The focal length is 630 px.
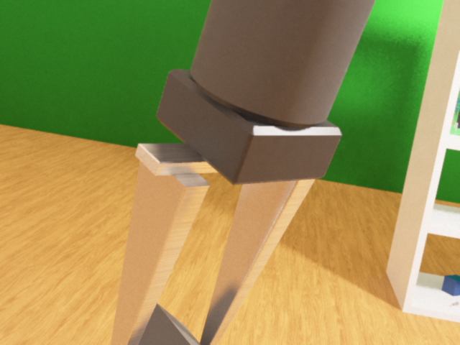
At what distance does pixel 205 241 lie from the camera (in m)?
1.80

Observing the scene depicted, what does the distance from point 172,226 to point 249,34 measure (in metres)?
0.08

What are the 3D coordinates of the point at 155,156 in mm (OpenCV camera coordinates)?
(-29, -6, 242)

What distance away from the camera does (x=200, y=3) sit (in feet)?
9.85

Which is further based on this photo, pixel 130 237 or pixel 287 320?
pixel 287 320

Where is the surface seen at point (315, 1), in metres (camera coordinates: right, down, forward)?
(0.030, -0.059, 0.218)

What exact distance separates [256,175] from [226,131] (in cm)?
2.0

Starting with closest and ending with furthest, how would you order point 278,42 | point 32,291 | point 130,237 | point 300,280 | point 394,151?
1. point 278,42
2. point 130,237
3. point 32,291
4. point 300,280
5. point 394,151

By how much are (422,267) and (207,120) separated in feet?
5.81

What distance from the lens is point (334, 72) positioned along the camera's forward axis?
0.780ft

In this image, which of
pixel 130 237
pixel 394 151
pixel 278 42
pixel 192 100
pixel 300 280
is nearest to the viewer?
pixel 278 42

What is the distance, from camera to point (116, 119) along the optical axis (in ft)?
10.32

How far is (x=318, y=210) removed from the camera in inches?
94.91

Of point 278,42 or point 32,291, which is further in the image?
point 32,291

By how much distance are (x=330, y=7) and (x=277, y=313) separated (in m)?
1.21

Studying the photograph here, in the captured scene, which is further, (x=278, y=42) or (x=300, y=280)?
(x=300, y=280)

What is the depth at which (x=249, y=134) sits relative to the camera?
0.753ft

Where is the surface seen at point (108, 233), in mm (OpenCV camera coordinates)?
(-338, 169, 1741)

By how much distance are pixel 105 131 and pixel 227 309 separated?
114.97 inches

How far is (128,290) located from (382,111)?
111.88 inches

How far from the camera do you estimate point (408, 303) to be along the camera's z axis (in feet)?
4.90

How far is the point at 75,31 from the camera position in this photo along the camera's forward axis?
10.145 ft

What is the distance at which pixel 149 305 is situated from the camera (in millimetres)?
277
